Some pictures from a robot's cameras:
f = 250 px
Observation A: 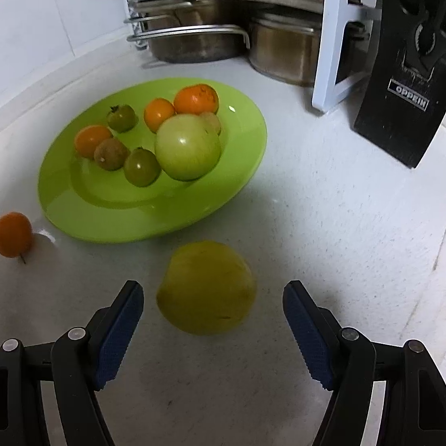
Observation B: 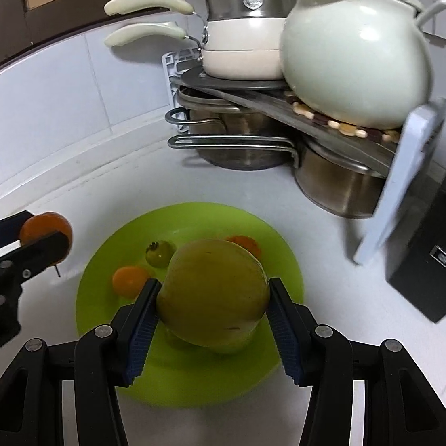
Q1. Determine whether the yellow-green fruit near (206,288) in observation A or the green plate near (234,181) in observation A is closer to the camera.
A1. yellow-green fruit

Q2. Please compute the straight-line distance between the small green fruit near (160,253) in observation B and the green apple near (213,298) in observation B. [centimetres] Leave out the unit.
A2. 15.7

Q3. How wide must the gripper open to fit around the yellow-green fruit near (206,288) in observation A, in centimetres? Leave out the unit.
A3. 4.4

